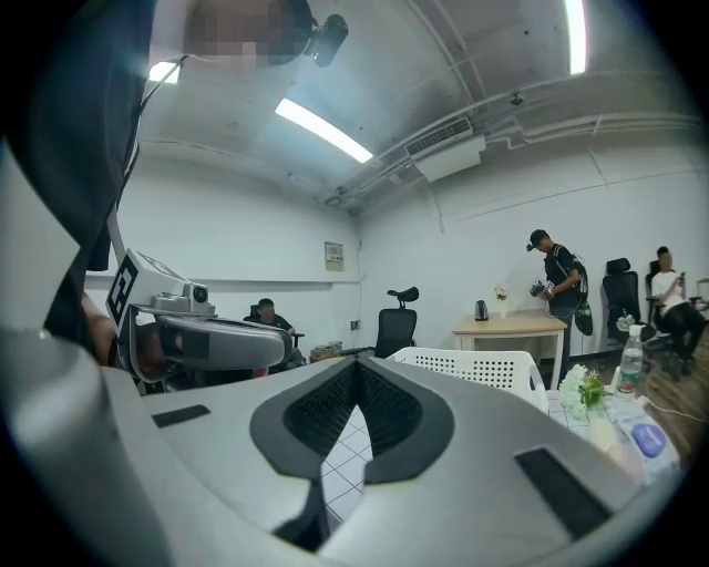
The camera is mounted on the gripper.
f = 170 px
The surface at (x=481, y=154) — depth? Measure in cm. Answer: 191.8 centimeters
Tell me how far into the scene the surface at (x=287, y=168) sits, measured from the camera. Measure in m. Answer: 2.358 meters
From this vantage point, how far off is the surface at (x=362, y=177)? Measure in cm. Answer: 274.5 centimeters
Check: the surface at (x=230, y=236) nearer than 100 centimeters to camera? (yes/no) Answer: no
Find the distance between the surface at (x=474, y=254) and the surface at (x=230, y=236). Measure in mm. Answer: 3483 millimeters
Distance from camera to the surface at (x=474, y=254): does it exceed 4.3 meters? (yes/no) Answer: no
